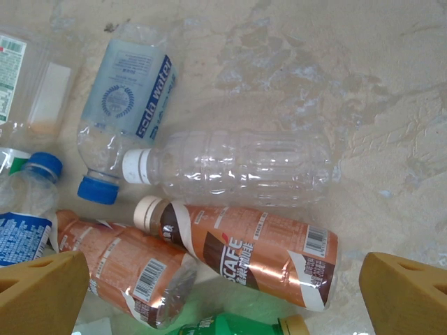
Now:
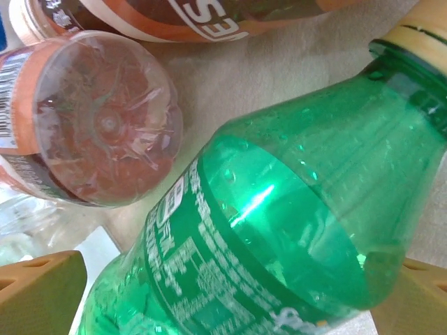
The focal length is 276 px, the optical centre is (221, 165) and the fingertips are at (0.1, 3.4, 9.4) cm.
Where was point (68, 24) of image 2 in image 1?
[168, 237]
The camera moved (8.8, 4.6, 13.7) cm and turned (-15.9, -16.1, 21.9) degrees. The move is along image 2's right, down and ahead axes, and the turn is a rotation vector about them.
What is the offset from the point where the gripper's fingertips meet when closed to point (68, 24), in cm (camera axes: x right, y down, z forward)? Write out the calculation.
Same point in image 1: (168, 237)
Lens distortion: small
With the camera's turn undone = (168, 237) rotated by (15.9, 16.1, -21.9) degrees = (261, 159)
Shift in x = 261 - 68 = 193 px
Pixels from centre = 261 - 221 = 40 px
Depth = (focal length * move right - pixels from centre * move ahead) / shift = (276 * 8.8 - 40 * 13.7) / 193 = (2428.8 - 548) / 193 = 1880.8 / 193 = 9.7 cm
Right of the camera: about -5.5 cm
Down from the camera: about -5.1 cm
Offset = (right, down, depth) - fingertips = (-5.5, -5.1, 9.7) - (0.1, 3.4, 9.4) = (-5.6, -8.5, 0.3) cm
Is that point where the fingertips would close? no
